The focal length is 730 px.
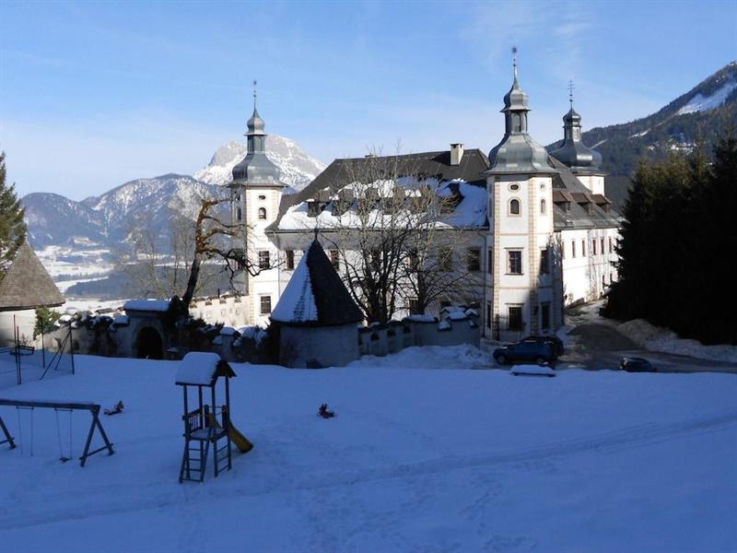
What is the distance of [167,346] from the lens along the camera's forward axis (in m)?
26.7

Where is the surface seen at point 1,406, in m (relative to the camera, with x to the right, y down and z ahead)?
(-8.63, 3.06, 17.11)

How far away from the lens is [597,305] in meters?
48.4

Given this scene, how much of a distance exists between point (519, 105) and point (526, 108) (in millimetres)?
394

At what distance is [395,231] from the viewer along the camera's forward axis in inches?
1335

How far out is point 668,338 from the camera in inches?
1302

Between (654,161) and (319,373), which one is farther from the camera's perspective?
(654,161)

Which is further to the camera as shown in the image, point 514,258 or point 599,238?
point 599,238

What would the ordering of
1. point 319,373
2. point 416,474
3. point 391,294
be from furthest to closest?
point 391,294 → point 319,373 → point 416,474

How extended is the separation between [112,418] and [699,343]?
2477cm

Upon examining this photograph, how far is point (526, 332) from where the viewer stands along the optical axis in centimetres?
3659

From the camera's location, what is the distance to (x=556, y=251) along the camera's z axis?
1566 inches

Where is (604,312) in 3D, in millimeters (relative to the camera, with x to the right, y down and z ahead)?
(13950, 2148, 42969)

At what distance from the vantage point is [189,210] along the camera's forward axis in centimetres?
6044

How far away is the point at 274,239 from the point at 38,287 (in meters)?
16.3

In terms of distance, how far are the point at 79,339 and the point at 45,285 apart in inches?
180

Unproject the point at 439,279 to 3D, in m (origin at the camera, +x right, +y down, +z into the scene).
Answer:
(3.53, 0.16, 35.94)

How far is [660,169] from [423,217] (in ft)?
48.4

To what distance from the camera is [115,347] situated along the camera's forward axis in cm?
2750

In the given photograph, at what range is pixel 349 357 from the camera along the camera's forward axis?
23.1 meters

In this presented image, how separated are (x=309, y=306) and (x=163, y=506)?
11395mm

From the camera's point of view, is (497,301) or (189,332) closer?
(189,332)

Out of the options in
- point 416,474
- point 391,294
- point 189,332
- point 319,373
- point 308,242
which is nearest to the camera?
point 416,474
